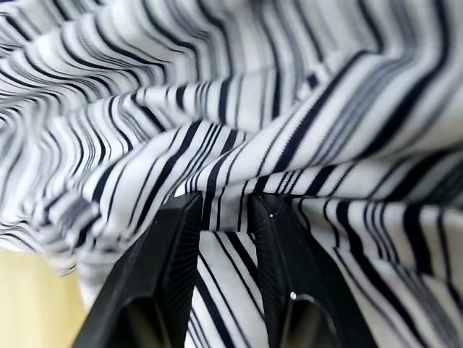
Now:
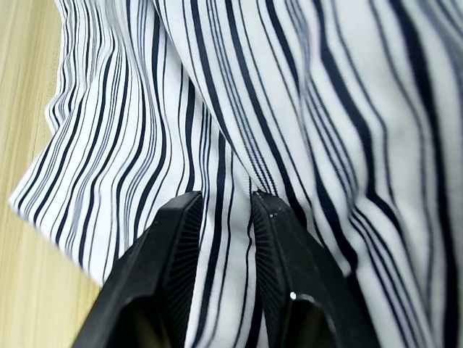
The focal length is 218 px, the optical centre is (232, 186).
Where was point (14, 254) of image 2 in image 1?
out of view
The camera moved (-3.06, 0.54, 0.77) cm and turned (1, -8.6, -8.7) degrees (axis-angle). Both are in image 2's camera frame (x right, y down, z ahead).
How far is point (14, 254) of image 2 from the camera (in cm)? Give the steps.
Same point in image 1: out of view, so can't triangulate
Estimated depth ≈ 16.6 cm
